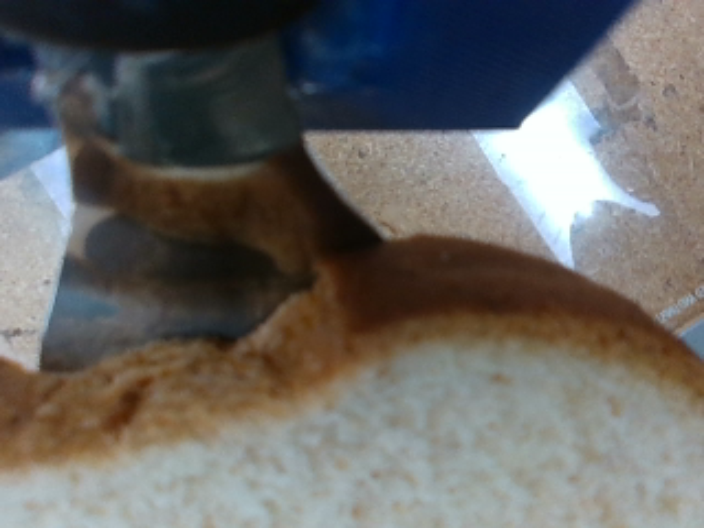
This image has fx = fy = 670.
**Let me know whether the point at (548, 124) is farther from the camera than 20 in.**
No

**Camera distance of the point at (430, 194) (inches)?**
~9.0 in

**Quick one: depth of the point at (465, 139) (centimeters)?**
~22.9 cm

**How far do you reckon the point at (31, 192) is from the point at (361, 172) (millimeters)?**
~111 mm

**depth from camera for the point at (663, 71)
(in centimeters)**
~23.1 cm

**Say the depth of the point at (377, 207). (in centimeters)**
~22.8 cm

